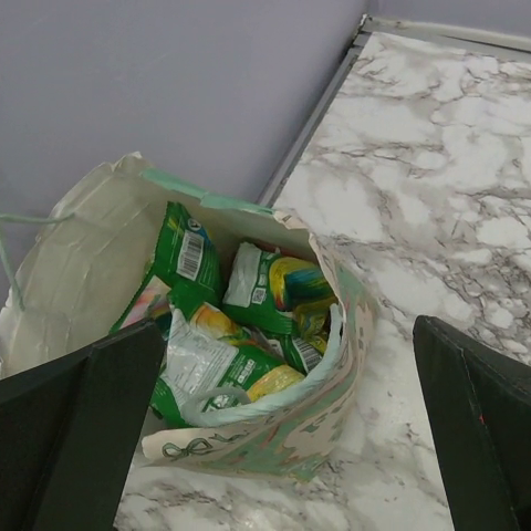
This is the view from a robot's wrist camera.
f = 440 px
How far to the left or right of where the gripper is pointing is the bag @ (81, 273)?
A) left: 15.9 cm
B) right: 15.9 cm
A
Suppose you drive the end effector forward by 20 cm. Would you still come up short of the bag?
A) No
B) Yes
A
